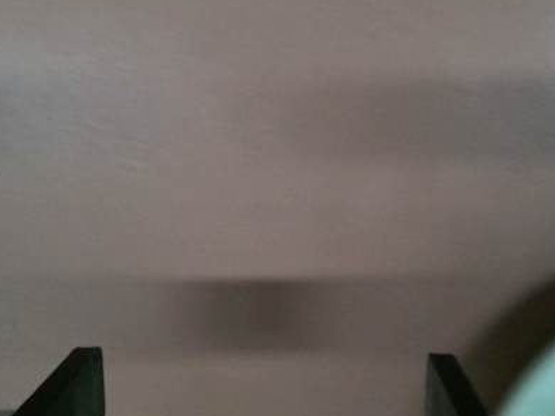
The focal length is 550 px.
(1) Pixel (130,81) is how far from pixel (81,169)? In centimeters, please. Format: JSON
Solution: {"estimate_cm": 3.9}
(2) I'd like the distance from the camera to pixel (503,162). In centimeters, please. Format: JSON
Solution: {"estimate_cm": 20.6}
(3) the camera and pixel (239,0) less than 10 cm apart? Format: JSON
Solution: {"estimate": false}
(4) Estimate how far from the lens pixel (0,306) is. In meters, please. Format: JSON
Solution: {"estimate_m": 0.225}
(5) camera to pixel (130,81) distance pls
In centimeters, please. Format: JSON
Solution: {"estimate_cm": 20.6}
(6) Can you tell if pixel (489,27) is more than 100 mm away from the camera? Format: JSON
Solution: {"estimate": true}
